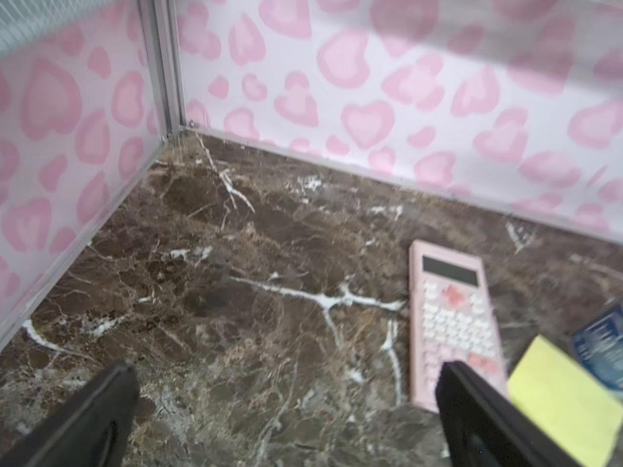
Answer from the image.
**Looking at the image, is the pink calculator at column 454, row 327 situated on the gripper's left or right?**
Right

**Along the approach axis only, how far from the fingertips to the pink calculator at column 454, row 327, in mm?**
Roughly 159 mm

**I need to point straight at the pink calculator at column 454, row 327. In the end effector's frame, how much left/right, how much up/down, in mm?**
Right by 159 mm and down by 158 mm

